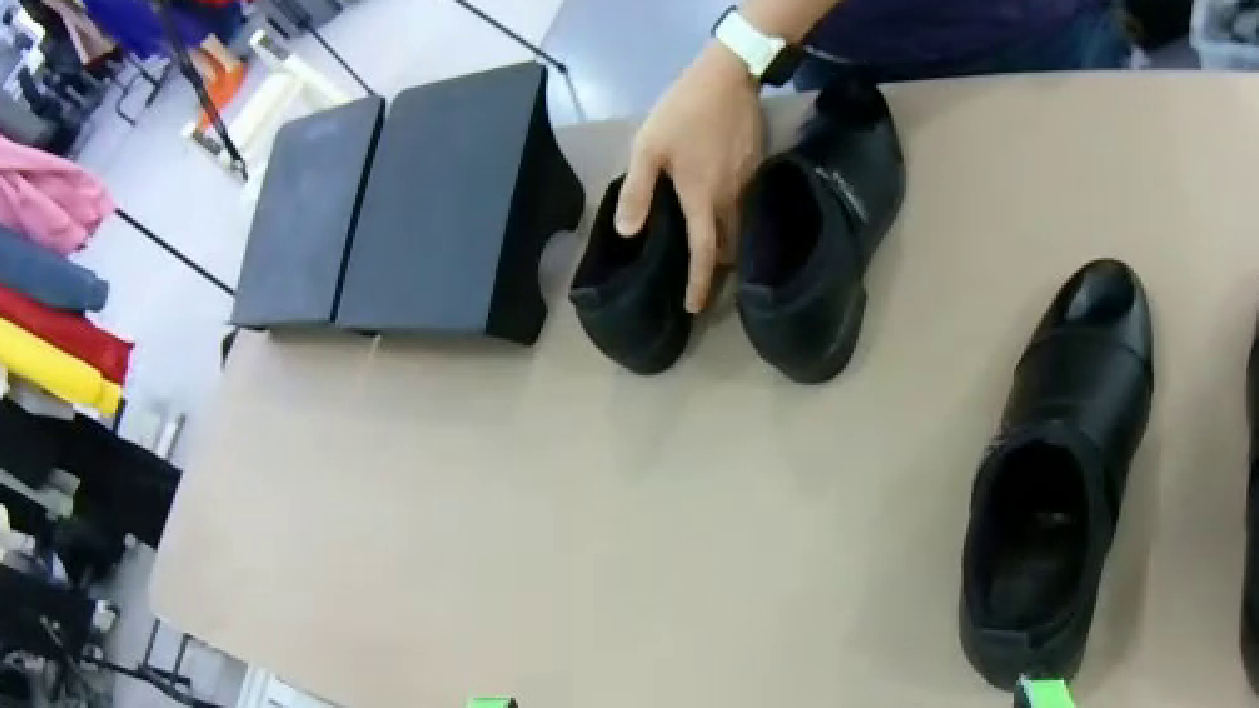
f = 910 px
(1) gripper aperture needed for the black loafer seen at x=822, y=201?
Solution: 0.098 metres.
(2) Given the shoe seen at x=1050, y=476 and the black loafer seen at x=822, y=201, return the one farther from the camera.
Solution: The black loafer.
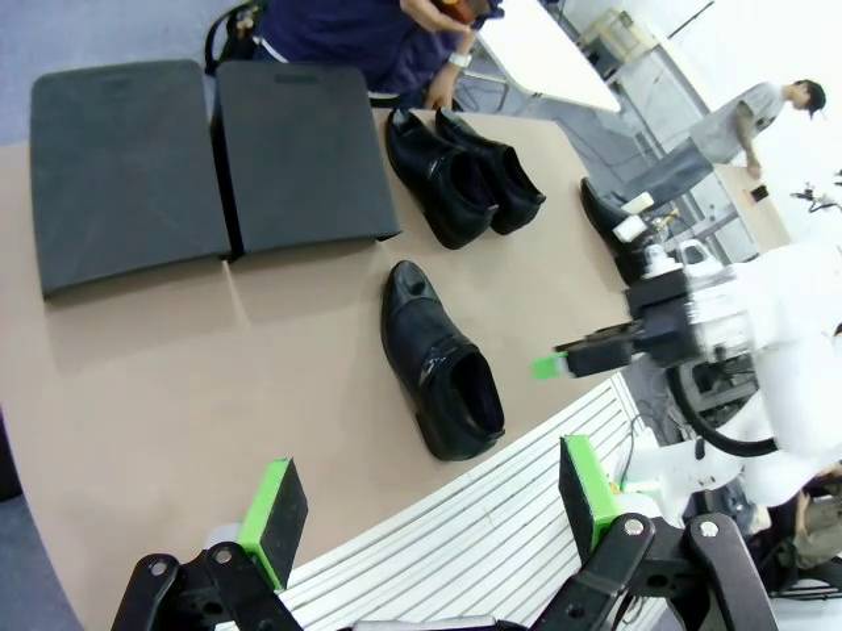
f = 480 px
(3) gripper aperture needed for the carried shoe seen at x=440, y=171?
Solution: 0.108 metres.
